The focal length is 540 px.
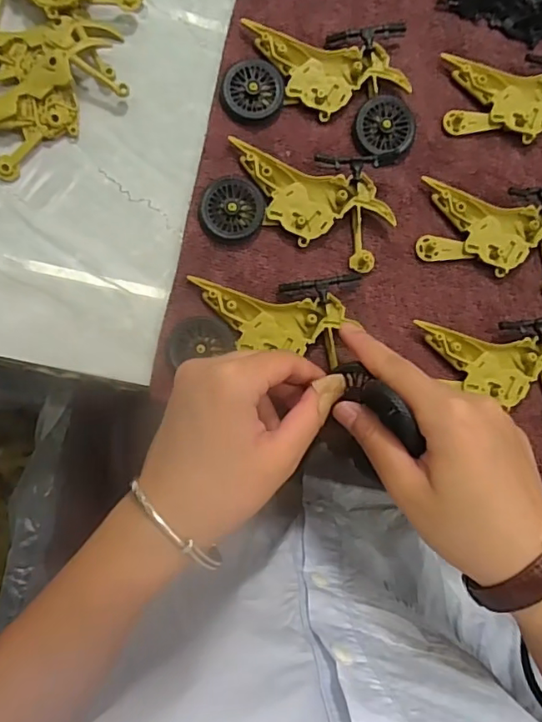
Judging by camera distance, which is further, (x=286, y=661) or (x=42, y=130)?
(x=42, y=130)

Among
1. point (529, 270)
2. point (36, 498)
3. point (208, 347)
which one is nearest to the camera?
point (208, 347)

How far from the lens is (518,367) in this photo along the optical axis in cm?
33.0

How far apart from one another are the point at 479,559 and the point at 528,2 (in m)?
0.334

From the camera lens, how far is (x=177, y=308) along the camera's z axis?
0.315m

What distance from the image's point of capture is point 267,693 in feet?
0.703

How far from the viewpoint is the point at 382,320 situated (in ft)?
1.072

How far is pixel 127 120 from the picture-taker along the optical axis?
328 mm

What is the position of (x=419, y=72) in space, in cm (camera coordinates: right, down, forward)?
(9.4, -18.3, 34.2)

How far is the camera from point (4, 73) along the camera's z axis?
1.040 ft

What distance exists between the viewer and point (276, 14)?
335mm

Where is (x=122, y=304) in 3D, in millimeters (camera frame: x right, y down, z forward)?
(-87, -33, 318)

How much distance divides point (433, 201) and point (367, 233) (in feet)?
0.154

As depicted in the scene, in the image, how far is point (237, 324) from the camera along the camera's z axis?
312 millimetres

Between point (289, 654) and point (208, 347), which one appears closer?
point (289, 654)

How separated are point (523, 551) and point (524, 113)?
0.869 ft

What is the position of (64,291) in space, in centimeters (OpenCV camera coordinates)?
(-12.0, -4.1, 31.4)

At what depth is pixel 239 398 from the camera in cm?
24.3

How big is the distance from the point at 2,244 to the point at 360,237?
0.211 metres

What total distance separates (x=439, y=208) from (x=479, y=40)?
0.117 metres

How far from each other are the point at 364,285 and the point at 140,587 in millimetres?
206

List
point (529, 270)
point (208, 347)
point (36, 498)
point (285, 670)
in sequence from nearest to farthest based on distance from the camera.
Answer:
point (285, 670)
point (208, 347)
point (529, 270)
point (36, 498)
